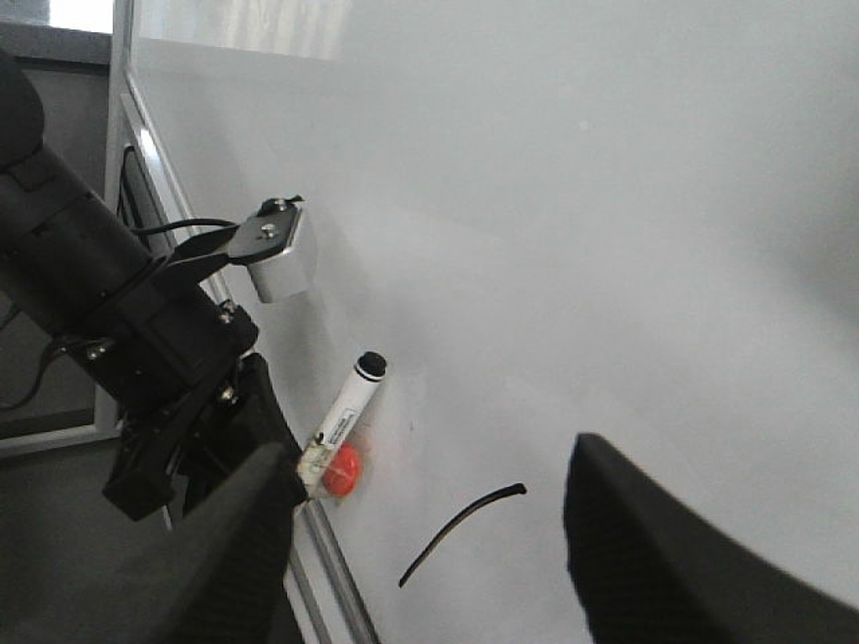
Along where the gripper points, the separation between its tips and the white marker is 207 millimeters.
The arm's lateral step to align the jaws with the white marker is 37 millimeters left.
